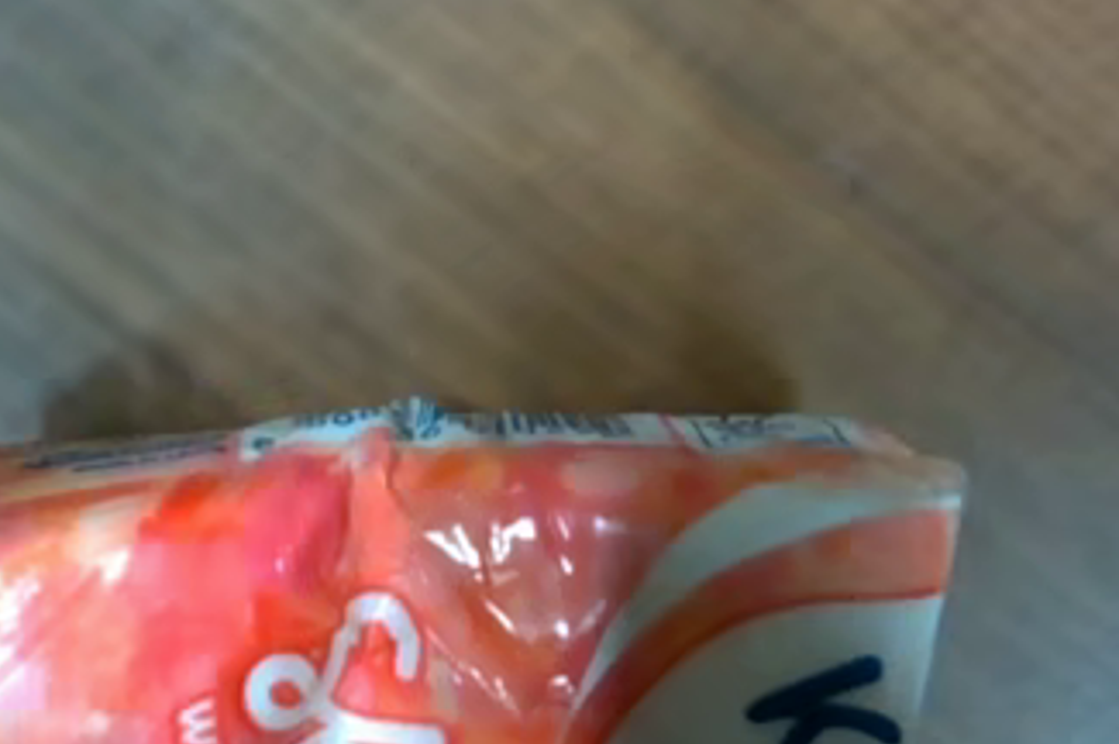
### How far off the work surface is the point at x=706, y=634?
1.2 inches

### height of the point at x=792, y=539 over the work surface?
1.2 inches

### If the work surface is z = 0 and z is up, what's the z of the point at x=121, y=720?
1.3 inches

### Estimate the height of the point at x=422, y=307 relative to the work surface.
0.0 inches

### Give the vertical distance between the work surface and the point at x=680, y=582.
1.2 inches

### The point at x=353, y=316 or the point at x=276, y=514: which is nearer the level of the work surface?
the point at x=353, y=316

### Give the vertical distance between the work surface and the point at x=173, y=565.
1.3 inches

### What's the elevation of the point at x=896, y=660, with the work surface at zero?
1.2 inches

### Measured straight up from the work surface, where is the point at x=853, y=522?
1.2 inches

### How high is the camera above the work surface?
3.6 inches

